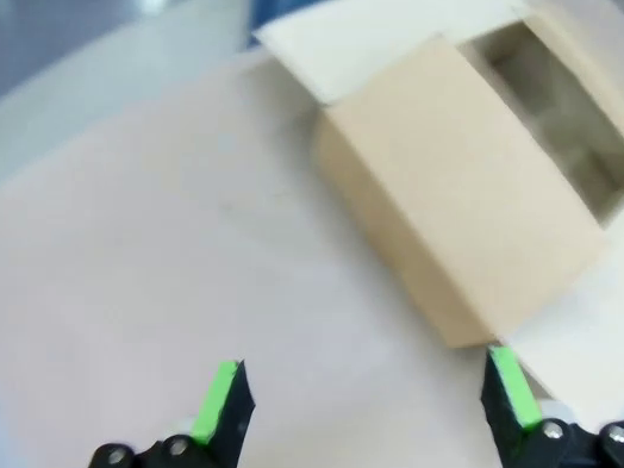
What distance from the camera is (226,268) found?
42.0 cm

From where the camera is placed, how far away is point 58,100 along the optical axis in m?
1.44

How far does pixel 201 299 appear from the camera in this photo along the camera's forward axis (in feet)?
1.34

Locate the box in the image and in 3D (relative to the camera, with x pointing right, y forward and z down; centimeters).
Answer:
(475,217), at (13.1, 33.0, -1.4)

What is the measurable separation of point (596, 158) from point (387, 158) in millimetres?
382

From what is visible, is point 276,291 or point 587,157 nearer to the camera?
point 276,291

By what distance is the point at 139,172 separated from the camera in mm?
442

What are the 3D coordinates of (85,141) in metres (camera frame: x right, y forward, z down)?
(-0.264, 0.447, -0.107)

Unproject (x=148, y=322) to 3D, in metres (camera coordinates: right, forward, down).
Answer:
(-0.159, 0.394, 0.085)

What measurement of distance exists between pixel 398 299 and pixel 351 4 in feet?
1.10

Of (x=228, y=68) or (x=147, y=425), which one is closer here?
(x=147, y=425)

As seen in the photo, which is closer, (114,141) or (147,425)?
(147,425)

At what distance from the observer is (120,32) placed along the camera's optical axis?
1.57 metres

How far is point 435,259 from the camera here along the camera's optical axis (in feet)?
1.11

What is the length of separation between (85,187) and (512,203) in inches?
16.79

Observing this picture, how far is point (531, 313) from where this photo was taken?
0.31 m

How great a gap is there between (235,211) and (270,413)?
20.4 cm

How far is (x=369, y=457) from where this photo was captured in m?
0.38
